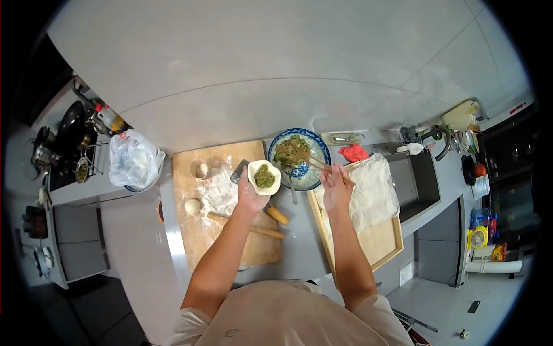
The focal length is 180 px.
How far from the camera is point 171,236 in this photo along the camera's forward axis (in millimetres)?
562

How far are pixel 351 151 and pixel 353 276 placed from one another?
530 millimetres

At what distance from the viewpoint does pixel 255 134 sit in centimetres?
66.0

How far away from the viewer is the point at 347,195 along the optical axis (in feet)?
1.477

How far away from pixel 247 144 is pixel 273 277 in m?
0.517

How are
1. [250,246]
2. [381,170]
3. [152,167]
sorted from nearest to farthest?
[152,167], [250,246], [381,170]

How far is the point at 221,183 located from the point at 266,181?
0.667ft

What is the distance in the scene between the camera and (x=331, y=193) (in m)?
0.470

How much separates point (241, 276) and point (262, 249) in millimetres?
144

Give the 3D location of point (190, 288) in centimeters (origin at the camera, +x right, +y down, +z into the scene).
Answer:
(-18.4, 24.6, 29.2)

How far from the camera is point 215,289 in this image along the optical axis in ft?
0.970

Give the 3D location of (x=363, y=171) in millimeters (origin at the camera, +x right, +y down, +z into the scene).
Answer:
(364, -14, 673)

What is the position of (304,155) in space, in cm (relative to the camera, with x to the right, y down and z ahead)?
(10.8, -7.2, 64.9)

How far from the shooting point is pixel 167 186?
1.940ft

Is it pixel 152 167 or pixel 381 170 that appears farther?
pixel 381 170

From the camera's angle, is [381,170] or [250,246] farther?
[381,170]

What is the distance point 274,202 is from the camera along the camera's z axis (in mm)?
645

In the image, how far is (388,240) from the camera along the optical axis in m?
0.679

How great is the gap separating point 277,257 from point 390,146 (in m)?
0.795

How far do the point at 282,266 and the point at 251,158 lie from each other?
0.424 m

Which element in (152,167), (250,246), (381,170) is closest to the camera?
(152,167)

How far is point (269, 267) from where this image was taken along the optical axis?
0.595 meters
